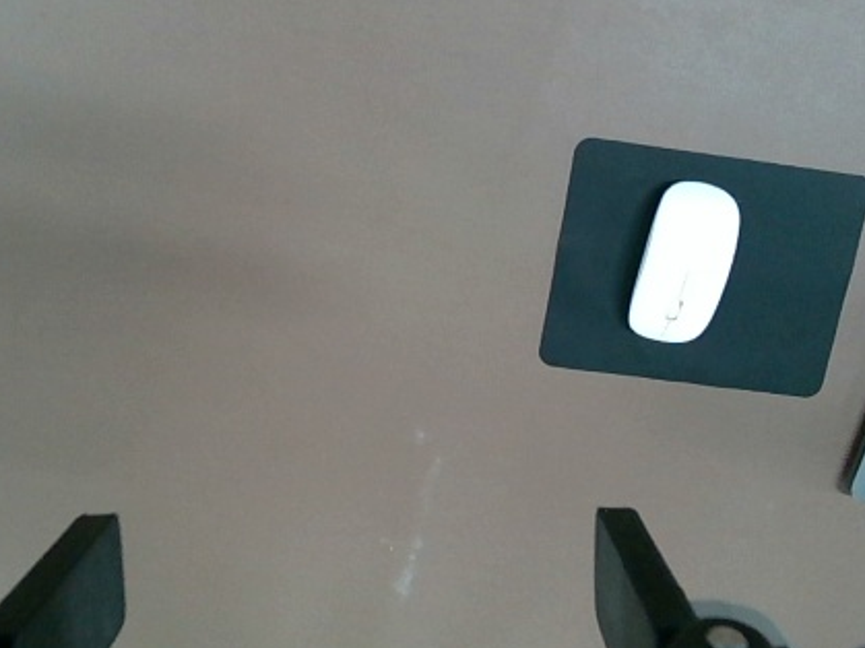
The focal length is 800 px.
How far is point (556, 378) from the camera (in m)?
0.57
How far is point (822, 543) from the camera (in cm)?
60.0
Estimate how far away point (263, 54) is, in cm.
51.9
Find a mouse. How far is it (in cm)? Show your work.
Position in the image: (684, 271)
Endpoints: (662, 341), (710, 185)
Size in the image = √((710 − 662)² + (341 − 185)²) = 163 px
True size ≈ 11.0 cm
Distance = focal length × true size ÷ size in the image = 800 × 11.0 ÷ 163 = 54.0 cm
